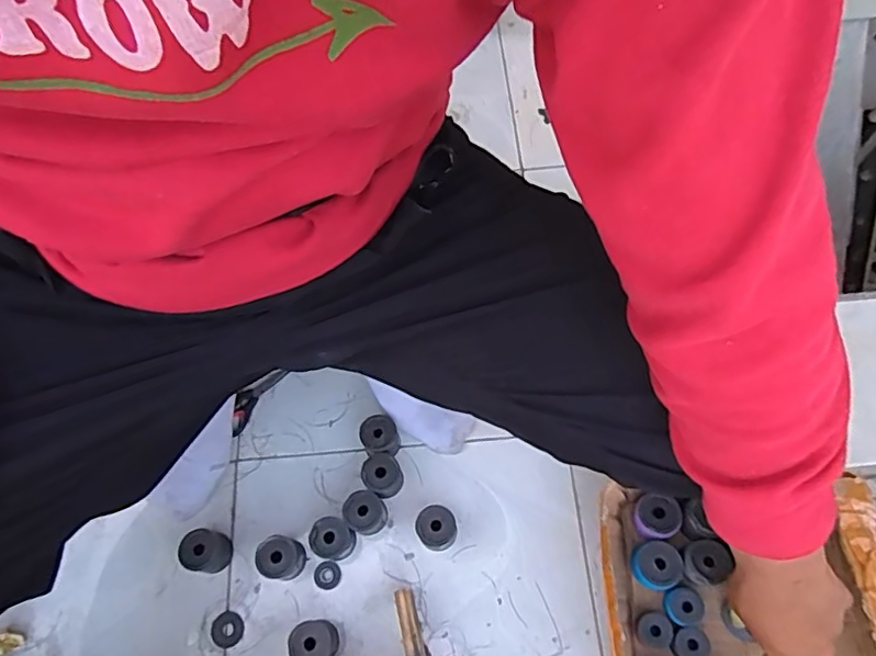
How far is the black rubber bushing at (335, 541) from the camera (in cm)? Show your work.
Endpoints: (308, 538), (356, 538)
Physical size ≈ 5.3 cm
Size in pixels = 356 - 308 = 48 px
Focal length ≈ 620 px
Distance from the camera = focal length · physical size / size in pixels = 620 · 5.3 / 48 = 68.5 cm
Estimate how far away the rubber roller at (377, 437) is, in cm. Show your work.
Endpoints: (379, 414), (379, 453)
Physical size ≈ 4.6 cm
Size in pixels = 453 - 414 = 39 px
Distance from the camera = focal length · physical size / size in pixels = 620 · 4.6 / 39 = 73.1 cm
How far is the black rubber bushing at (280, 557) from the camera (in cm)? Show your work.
Endpoints: (254, 557), (306, 557)
Physical size ≈ 5.7 cm
Size in pixels = 306 - 254 = 52 px
Distance from the camera = focal length · physical size / size in pixels = 620 · 5.7 / 52 = 68.0 cm
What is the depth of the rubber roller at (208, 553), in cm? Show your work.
Endpoints: (177, 552), (233, 552)
Physical size ≈ 6.1 cm
Size in pixels = 233 - 177 = 56 px
Distance from the camera = focal length · physical size / size in pixels = 620 · 6.1 / 56 = 67.5 cm
